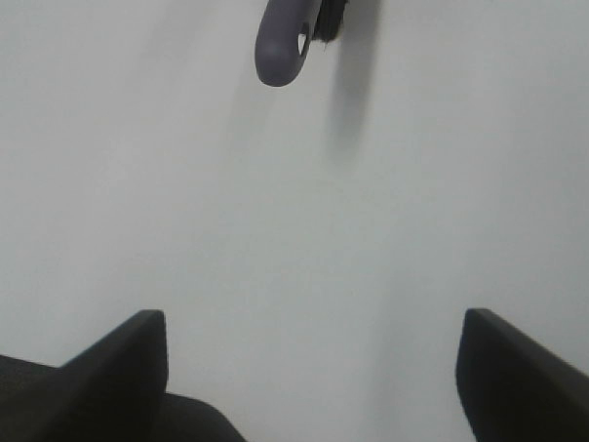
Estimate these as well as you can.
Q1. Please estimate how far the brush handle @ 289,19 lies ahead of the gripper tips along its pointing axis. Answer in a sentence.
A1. The axial distance from the jaws to the brush handle @ 289,19 is 19.2 centimeters.

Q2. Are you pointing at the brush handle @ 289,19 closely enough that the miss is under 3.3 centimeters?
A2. nope

